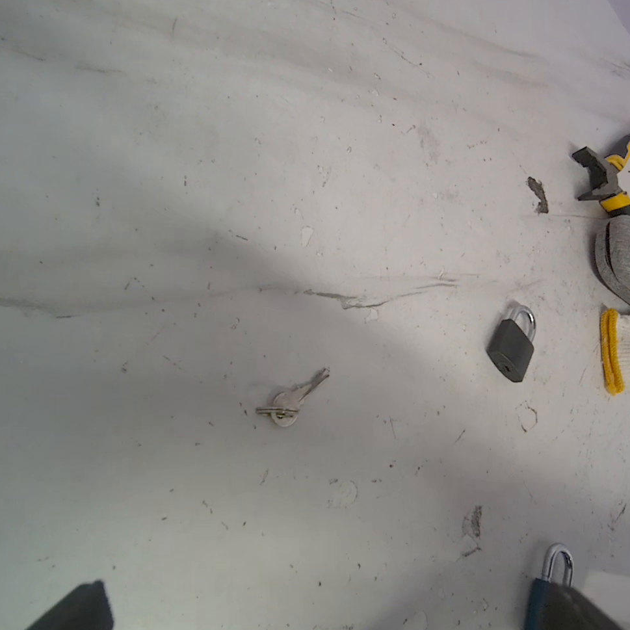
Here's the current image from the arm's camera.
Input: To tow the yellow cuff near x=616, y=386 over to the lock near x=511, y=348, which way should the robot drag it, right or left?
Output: left
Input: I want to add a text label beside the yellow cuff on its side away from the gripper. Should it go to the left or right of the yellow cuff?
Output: right
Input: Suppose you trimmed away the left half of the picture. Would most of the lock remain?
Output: yes
